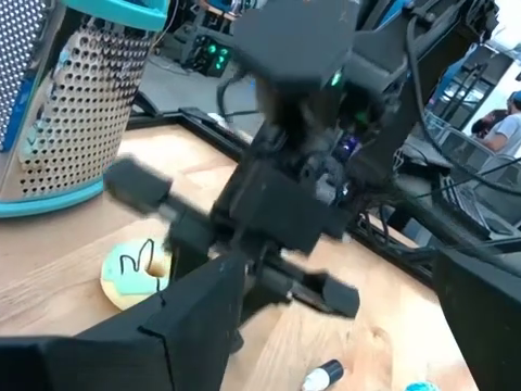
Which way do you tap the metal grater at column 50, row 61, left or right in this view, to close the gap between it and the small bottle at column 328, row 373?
Right
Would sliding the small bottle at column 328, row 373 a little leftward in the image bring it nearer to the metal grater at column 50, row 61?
Yes
